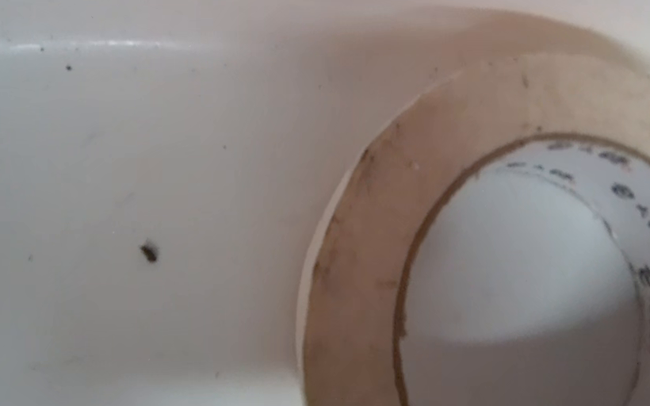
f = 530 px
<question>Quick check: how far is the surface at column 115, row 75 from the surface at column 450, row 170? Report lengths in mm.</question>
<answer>~89 mm</answer>
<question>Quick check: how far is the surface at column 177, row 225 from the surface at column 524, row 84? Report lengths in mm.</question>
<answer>~89 mm</answer>
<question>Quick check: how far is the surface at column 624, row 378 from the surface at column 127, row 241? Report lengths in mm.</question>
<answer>~135 mm</answer>
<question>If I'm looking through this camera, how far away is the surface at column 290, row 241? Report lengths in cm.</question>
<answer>Roughly 13.9 cm from the viewpoint.</answer>
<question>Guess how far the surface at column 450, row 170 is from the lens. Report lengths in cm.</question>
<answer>Looks like 10.9 cm.</answer>
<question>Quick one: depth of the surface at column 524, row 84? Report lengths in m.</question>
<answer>0.113 m or so.</answer>
